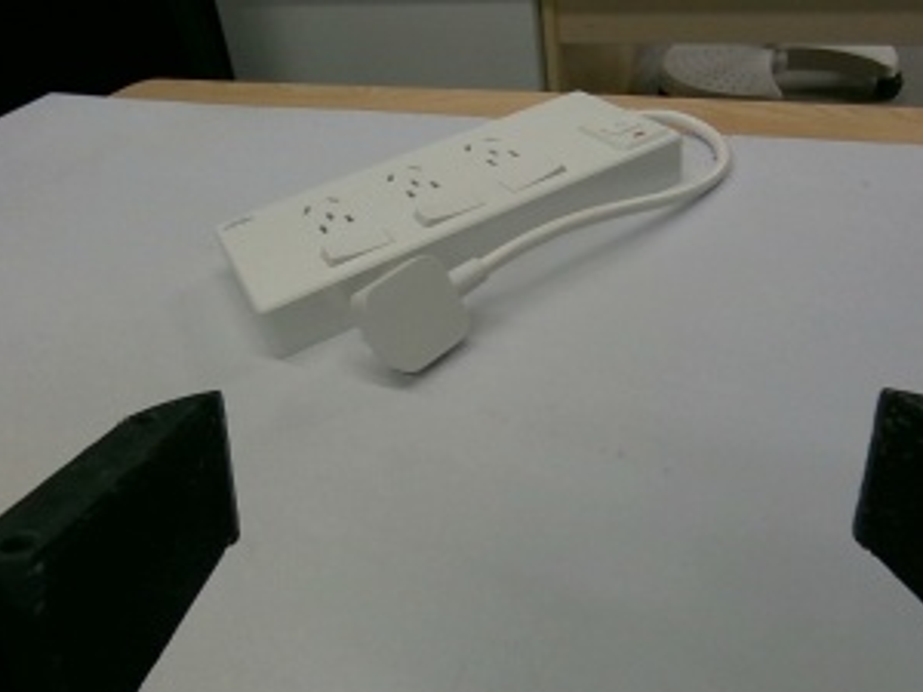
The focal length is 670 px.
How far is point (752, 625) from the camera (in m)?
0.167
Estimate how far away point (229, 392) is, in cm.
26.2
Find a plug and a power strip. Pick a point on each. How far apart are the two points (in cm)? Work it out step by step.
Plug: at (407, 309), depth ≈ 24.3 cm
Power strip: at (576, 155), depth ≈ 31.8 cm
Gap across the image ≈ 10.8 cm
Depth gap = 31.8 − 24.3 = 7.5 cm
Straight-line distance = √(gap across the image² + depth gap²) = √(10.8² + 7.5²) = 13.1 cm
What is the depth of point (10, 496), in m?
0.236
